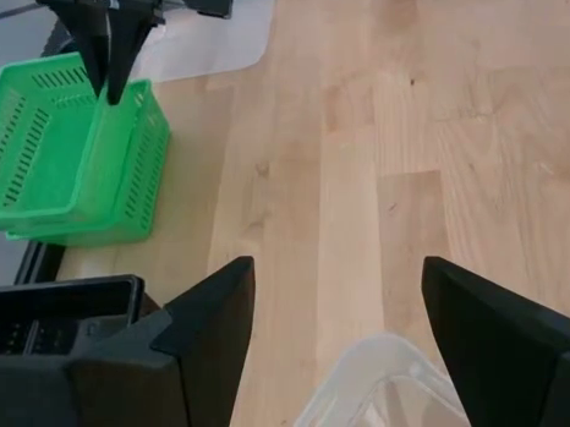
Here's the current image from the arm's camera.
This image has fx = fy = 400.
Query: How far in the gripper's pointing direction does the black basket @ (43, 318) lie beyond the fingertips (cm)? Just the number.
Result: 17.9
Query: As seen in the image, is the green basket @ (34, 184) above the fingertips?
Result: Yes
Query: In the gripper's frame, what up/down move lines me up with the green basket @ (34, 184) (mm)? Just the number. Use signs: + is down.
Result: 43
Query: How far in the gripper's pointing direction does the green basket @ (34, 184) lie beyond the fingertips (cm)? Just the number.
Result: 24.3
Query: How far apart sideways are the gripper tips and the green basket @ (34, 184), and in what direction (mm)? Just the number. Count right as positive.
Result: -253
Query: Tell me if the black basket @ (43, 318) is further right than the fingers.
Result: No
